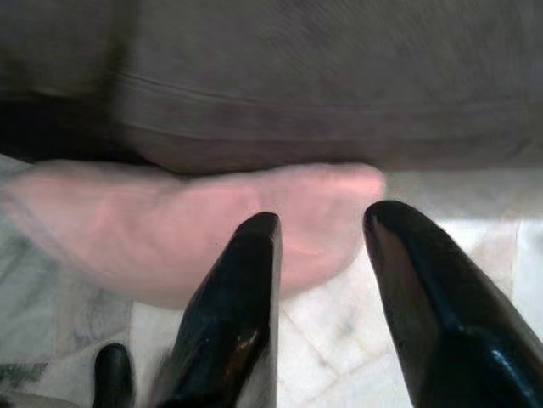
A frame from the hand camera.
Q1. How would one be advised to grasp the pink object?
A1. Pinch it gently by one end.

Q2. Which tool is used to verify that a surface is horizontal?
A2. A spirit level.

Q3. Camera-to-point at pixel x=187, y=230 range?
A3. 35.5 cm.

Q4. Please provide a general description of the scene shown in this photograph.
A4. A soft-looking pink item lies on a pale, marbled, tiled surface, beside a large dark grey form that appears to be covered in fabric. Glossy black gripper fingers extend into the view from the bottom of the image.

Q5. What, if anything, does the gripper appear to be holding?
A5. The gripper does not appear to be holding anything, as its two main fingers are apart.

